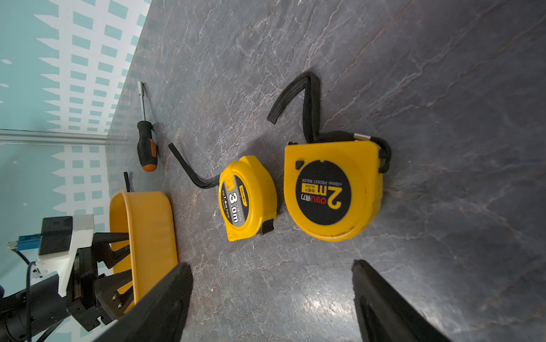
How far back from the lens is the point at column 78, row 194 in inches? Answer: 28.2 in.
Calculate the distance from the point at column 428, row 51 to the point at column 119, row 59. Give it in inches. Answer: 26.4 in.
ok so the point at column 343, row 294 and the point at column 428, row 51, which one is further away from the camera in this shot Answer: The point at column 343, row 294.
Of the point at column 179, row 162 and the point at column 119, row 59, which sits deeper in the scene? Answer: The point at column 119, row 59.
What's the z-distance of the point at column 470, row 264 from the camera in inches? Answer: 3.7 in.
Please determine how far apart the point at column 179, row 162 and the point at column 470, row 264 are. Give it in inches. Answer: 13.0 in.
